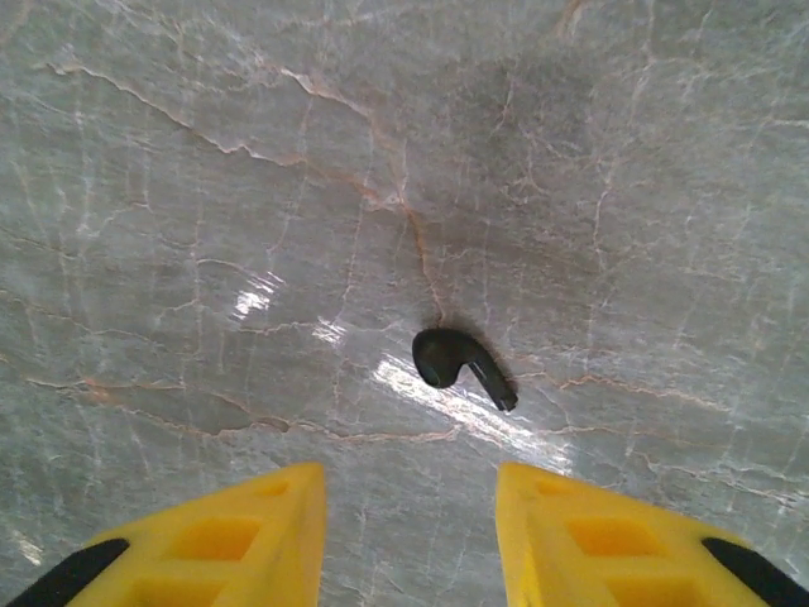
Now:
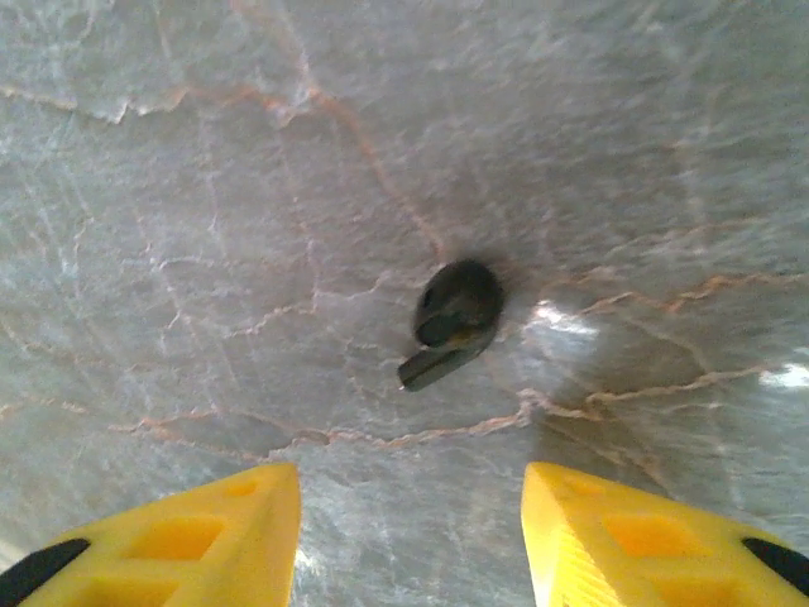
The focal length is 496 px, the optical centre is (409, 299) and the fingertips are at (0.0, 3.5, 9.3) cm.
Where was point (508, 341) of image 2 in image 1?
[463, 384]
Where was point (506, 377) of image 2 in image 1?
[452, 406]
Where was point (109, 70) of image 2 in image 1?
[241, 119]
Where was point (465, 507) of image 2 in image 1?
[382, 495]
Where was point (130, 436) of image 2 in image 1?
[53, 393]
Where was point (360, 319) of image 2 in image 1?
[363, 346]
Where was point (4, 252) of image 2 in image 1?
[3, 193]
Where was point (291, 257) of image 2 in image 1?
[329, 291]
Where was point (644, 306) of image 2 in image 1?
[548, 382]
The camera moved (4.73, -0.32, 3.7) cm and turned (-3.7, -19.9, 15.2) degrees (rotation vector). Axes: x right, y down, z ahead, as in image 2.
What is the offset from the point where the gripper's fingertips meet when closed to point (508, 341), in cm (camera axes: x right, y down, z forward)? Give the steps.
In image 1: (463, 384)
Lens distortion: small
Without the rotation = (463, 384) rotated by (3.7, 19.9, -15.2) degrees = (668, 316)
Disparity in x = 668 - 508 = 160 px
Pixels from centre = 668 - 409 = 259 px
Depth = (focal length * move right - pixels from centre * move ahead) / disparity = (496 * 4.73 - 259 * 3.7) / 160 = (2346.08 - 958.3) / 160 = 1387.78 / 160 = 8.7 cm
Right of the camera = (x - centre x) * depth / focal length = (508 - 409) * 8.7 / 496 = 1.7 cm
Down from the camera = (y - centre y) * depth / focal length = (341 - 299) * 8.7 / 496 = 0.7 cm
Offset = (right, down, depth) - fingertips = (1.7, 0.7, 8.7) - (0.0, 3.5, 9.3) = (1.7, -2.8, -0.6) cm
Would closing now pinch that exact spot? no
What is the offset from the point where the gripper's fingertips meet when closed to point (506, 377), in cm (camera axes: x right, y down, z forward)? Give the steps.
In image 1: (452, 406)
Lens distortion: small
Without the rotation = (452, 406) rotated by (3.7, 19.9, -15.2) degrees = (661, 342)
Disparity in x = 661 - 506 = 155 px
Pixels from centre = 661 - 409 = 252 px
Depth = (focal length * move right - pixels from centre * move ahead) / disparity = (496 * 4.73 - 252 * 3.7) / 155 = (2346.08 - 932.4) / 155 = 1413.68 / 155 = 9.1 cm
Right of the camera = (x - centre x) * depth / focal length = (506 - 409) * 9.1 / 496 = 1.8 cm
Down from the camera = (y - centre y) * depth / focal length = (377 - 299) * 9.1 / 496 = 1.4 cm
Offset = (right, down, depth) - fingertips = (1.8, 1.4, 9.1) - (0.0, 3.5, 9.3) = (1.8, -2.1, -0.2) cm
Would closing now pinch that exact spot? no
